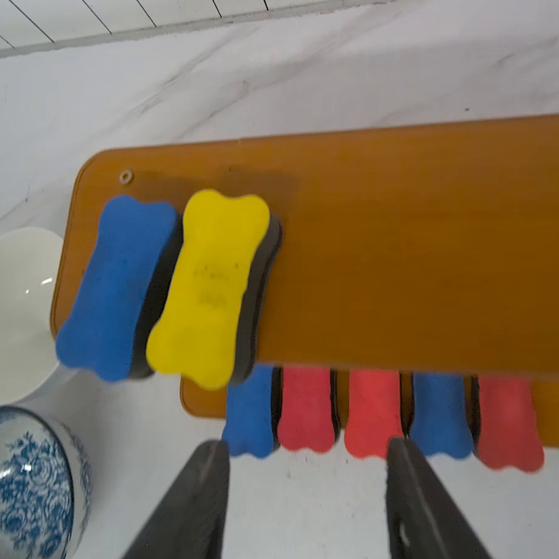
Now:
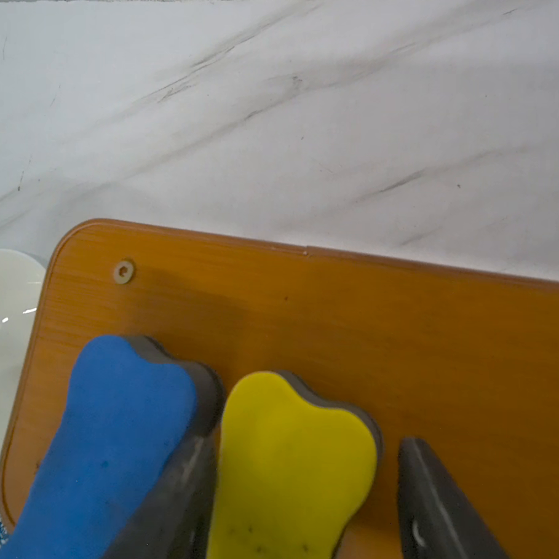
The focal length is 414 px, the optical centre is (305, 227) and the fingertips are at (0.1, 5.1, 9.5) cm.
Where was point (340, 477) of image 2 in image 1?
[251, 226]
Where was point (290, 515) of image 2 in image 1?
[226, 253]
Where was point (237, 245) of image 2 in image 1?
[196, 149]
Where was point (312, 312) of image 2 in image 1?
[245, 176]
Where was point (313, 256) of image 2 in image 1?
[244, 142]
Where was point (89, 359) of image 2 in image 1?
[109, 211]
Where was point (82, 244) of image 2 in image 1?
[96, 167]
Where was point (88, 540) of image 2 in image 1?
[118, 305]
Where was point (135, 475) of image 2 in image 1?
[144, 261]
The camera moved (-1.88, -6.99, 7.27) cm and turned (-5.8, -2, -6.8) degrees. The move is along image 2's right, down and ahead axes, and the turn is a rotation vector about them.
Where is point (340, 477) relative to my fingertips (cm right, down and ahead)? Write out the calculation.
In image 1: (251, 226)
Lens distortion: small
Corrected for the turn = (251, 226) rotated by (5.8, 2, 6.8) degrees = (268, 179)
Disparity in y = 179 - 477 = -298 px
Pixels from centre = 179 - 227 = -48 px
Depth = (focal length · move down - pixels from centre · move ahead) / disparity = (414 · (-6.99) - (-48) · 7.27) / (-298) = (-2893.86 - (-348.96)) / (-298) = -2544.9 / (-298) = 8.5 cm
Right of the camera ≈ 0.7 cm
Down from the camera ≈ 4.8 cm
From the fingertips = (right, down, depth) - fingertips = (0.7, 4.8, 8.5) - (0.1, 5.1, 9.5) = (0.6, -0.3, -1.0) cm
Would closing now pinch that exact spot? yes
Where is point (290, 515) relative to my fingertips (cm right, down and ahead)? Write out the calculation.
In image 1: (226, 253)
Lens distortion: small
Corrected for the turn = (226, 253) rotated by (5.8, 2, 6.8) degrees = (241, 202)
Disparity in y = 202 - 515 = -313 px
Pixels from centre = 202 - 227 = -25 px
Depth = (focal length · move down - pixels from centre · move ahead) / disparity = (414 · (-6.99) - (-25) · 7.27) / (-313) = (-2893.86 - (-181.75)) / (-313) = -2712.11 / (-313) = 8.7 cm
Right of the camera ≈ -0.3 cm
Down from the camera ≈ 5.6 cm
From the fingertips = (right, down, depth) - fingertips = (-0.3, 5.6, 8.7) - (0.1, 5.1, 9.5) = (-0.4, 0.5, -0.8) cm
Would closing now pinch that exact spot? yes
